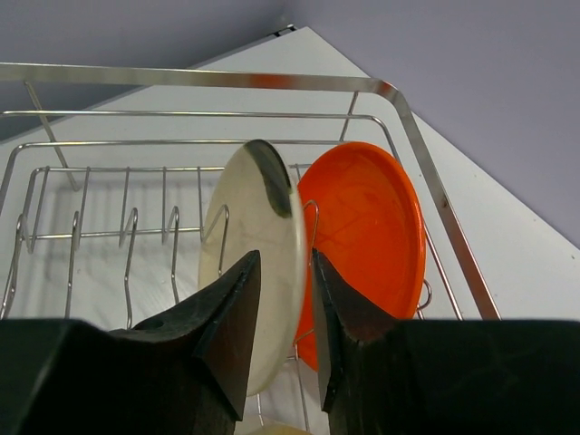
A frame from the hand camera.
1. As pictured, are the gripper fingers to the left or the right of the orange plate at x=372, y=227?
Left
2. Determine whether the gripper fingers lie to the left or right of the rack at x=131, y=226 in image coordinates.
Right
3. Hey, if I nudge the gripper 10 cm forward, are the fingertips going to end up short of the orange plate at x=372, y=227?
No
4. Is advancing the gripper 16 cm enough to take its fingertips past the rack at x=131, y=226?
Yes
